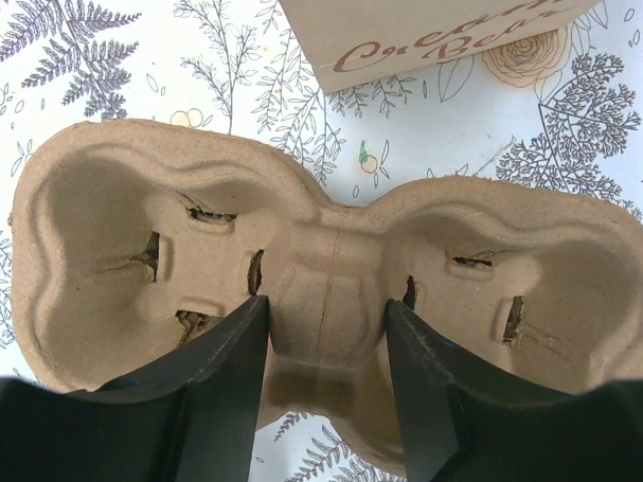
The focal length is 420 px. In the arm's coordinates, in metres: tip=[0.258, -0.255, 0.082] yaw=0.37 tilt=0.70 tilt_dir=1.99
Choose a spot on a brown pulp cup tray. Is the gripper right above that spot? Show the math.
Brown pulp cup tray: at (149, 225)
Where the gripper would land: (326, 308)
Gap right in the picture ≈ -0.073 m
Gap up in the picture ≈ 0.027 m
Picture right, in the arm's axes = (cos(yaw), sin(yaw)) = (cos(0.37), sin(0.37)) = (0.932, 0.362)
Picture up, in the arm's axes = (-sin(yaw), cos(yaw)) = (-0.362, 0.932)
Move = gap right × picture right + gap up × picture up = -0.073 × (0.932, 0.362) + 0.027 × (-0.362, 0.932) = (-0.078, -0.001) m
Target = tip + move = (0.258, -0.255) + (-0.078, -0.001) = (0.180, -0.256) m
Length of the move = √((-0.078)² + (-0.001)²) = 0.078 m
Lined up (within 0.02 m)? 0.078 ≥ 0.02, so no
